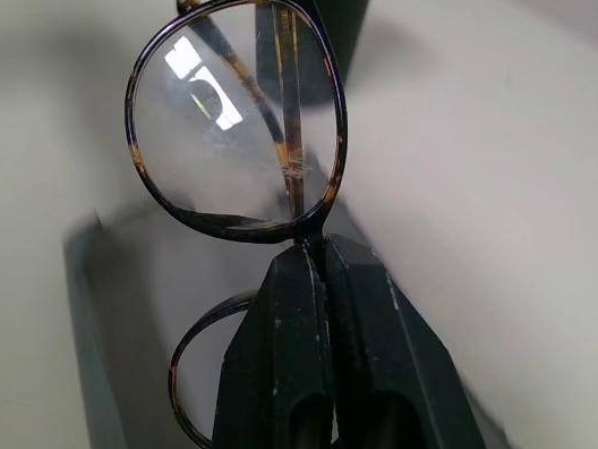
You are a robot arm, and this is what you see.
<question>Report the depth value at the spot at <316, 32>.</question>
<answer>113 millimeters</answer>
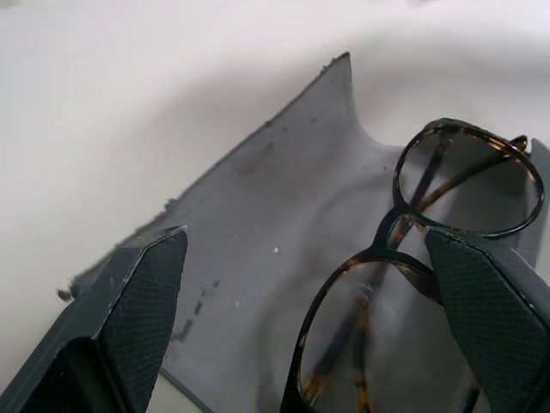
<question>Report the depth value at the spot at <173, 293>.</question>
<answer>89 millimeters</answer>
